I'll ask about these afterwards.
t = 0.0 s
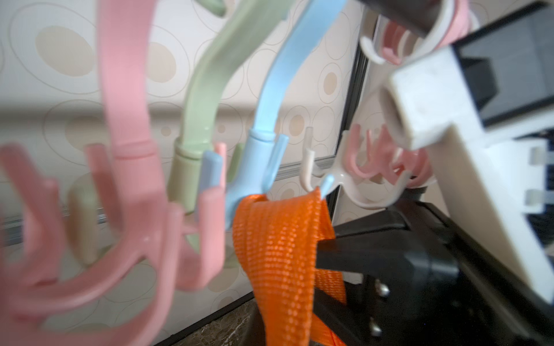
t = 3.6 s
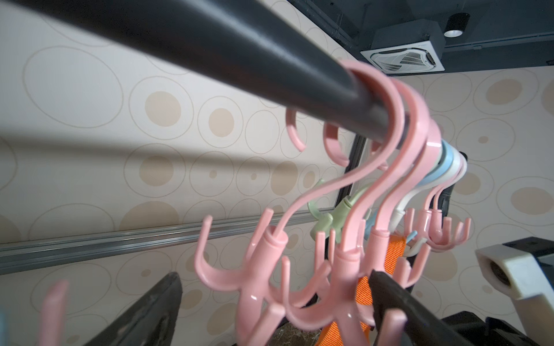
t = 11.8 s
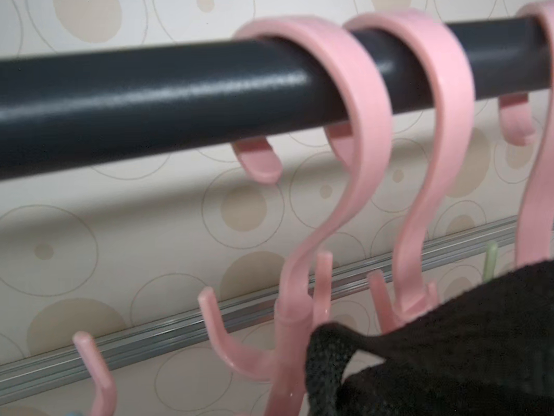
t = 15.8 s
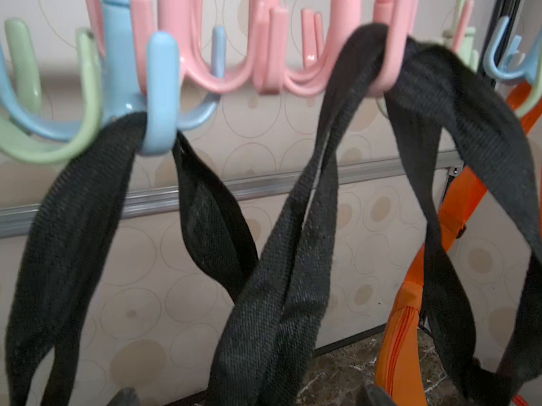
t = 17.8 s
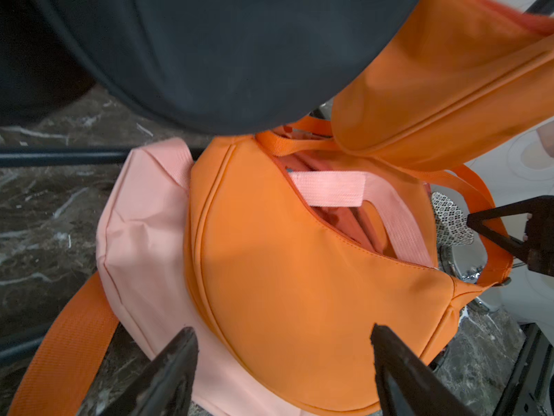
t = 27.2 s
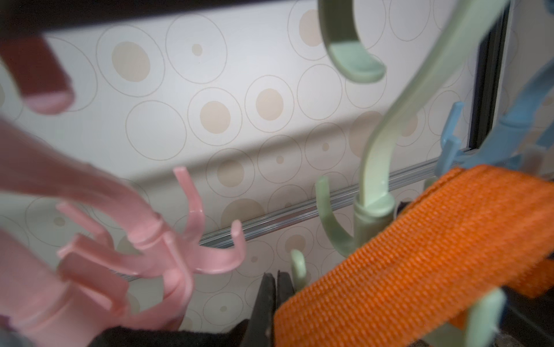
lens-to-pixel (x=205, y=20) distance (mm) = 335
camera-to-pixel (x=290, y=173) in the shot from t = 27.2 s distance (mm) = 453
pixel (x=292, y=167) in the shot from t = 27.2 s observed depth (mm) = 449
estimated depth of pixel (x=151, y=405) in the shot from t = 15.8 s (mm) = 634
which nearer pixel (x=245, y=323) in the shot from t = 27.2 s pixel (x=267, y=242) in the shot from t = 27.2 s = pixel (x=245, y=323) in the shot from t = 27.2 s
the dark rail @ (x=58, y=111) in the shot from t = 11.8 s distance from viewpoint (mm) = 61
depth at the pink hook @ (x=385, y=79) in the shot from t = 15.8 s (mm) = 126
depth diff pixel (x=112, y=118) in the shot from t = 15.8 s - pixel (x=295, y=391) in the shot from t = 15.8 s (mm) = -35
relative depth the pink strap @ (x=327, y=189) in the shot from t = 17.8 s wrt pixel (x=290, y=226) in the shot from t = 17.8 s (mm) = 39
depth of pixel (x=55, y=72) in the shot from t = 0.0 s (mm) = 274
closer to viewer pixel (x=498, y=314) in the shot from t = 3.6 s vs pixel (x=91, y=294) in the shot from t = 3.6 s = pixel (x=91, y=294) in the shot from t = 3.6 s
